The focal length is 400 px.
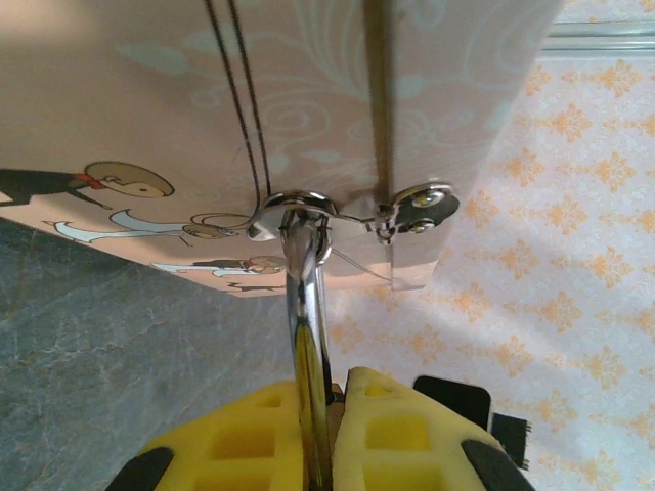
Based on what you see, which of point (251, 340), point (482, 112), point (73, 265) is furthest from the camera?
point (251, 340)

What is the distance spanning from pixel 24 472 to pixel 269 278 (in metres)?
0.096

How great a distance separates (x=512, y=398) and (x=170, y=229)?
622 mm

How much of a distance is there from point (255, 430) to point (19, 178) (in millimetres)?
60

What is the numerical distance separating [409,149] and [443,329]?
58.9cm

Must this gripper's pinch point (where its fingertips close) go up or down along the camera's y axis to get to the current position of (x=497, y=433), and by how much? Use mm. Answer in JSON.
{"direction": "down", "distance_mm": 60}

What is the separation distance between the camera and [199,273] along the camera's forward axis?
136 mm

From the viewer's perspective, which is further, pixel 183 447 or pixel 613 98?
pixel 613 98

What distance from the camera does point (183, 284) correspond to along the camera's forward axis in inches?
7.98

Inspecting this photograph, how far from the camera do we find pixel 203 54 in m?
0.046

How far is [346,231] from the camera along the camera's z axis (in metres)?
0.089

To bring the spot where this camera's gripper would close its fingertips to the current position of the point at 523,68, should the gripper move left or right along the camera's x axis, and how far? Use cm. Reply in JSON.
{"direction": "right", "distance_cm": 2.3}

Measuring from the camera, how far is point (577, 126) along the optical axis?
23.77 inches

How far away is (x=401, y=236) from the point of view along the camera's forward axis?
0.101 metres

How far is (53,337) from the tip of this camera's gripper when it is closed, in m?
0.094

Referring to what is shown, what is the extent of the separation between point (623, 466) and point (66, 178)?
0.730 m

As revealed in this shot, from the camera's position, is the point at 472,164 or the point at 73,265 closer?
the point at 472,164

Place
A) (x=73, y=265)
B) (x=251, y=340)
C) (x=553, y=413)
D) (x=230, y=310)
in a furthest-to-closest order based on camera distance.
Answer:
(x=553, y=413) → (x=251, y=340) → (x=230, y=310) → (x=73, y=265)

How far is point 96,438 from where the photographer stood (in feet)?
0.496

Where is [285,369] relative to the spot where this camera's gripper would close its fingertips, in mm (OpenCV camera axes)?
(-40, 92, 319)

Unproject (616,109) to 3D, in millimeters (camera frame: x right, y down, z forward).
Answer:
(439, -204, 595)

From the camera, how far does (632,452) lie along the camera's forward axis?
545 mm

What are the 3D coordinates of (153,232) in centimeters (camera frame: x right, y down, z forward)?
(-4.0, -0.3, 9.5)

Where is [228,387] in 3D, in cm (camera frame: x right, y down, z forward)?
(-6.4, 9.6, 27.2)

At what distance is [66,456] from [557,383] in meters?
0.621

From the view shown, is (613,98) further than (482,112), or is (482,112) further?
(613,98)

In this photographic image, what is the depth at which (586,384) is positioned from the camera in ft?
1.853
